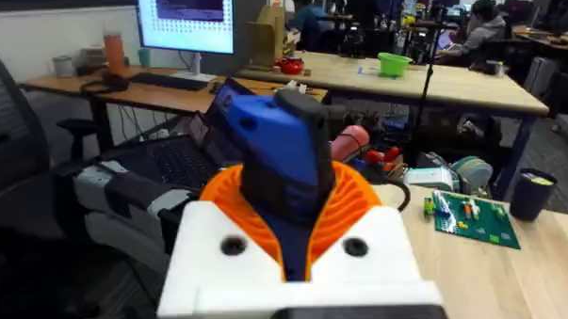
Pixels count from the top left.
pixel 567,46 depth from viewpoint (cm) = 385.3
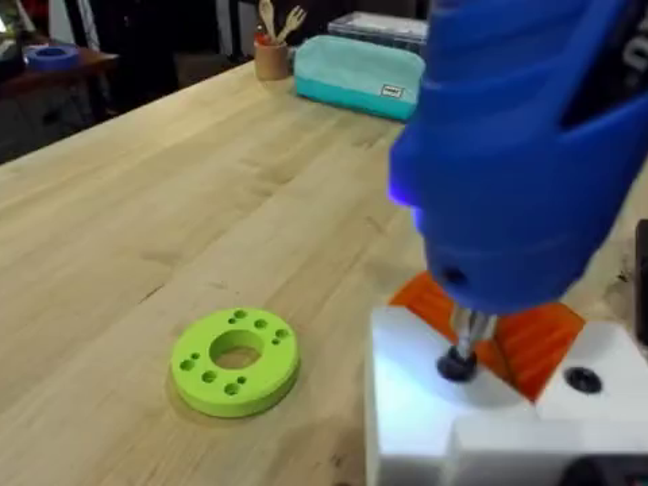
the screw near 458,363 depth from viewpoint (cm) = 9.6
